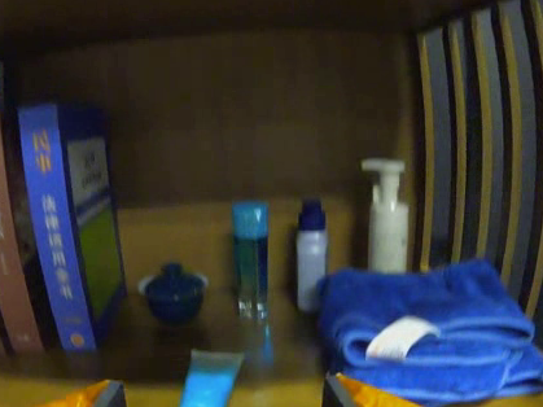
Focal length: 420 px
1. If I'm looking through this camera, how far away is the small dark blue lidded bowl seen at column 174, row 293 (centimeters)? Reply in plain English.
The scene depth at the small dark blue lidded bowl seen at column 174, row 293 is 44.2 centimetres.
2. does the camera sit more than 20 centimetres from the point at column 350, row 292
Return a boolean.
True
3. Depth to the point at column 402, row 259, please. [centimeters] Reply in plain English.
The camera is separated from the point at column 402, row 259 by 47.5 centimetres.
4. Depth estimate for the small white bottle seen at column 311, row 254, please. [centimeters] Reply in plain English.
The distance between the lens and the small white bottle seen at column 311, row 254 is 46.7 centimetres.
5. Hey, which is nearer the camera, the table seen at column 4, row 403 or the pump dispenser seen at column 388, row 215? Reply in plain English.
Comparing the table seen at column 4, row 403 and the pump dispenser seen at column 388, row 215, the smaller distance from the camera belongs to the table.
